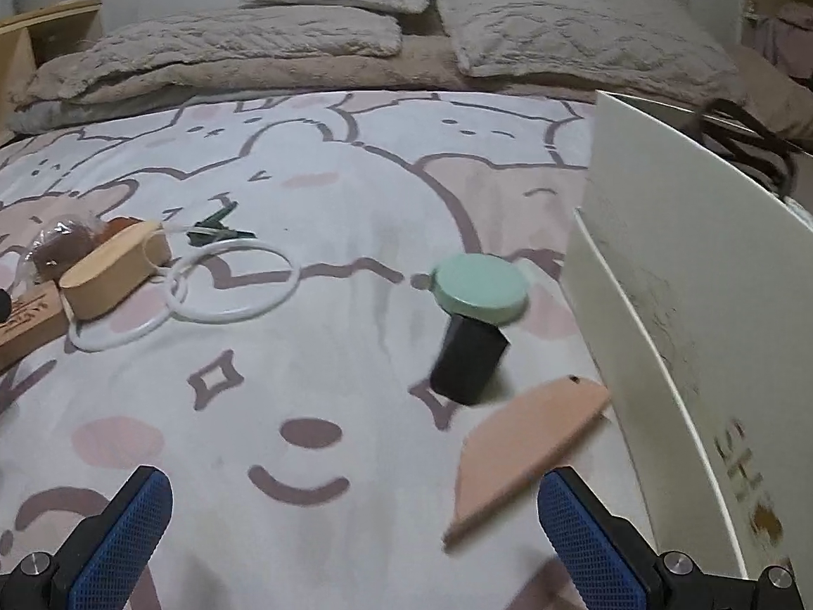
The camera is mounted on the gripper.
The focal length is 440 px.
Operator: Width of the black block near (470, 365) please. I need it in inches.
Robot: About 0.9 inches, judging by the image.
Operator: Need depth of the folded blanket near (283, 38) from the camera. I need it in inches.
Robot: Roughly 24.2 inches from the viewpoint.
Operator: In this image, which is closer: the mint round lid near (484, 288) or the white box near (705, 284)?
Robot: Should be the white box.
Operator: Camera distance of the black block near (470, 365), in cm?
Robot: I'd say 17.0 centimetres.
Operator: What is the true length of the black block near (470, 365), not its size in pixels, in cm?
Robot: Looks like 3.5 centimetres.
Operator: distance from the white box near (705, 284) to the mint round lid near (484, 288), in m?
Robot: Looks like 0.120 metres.
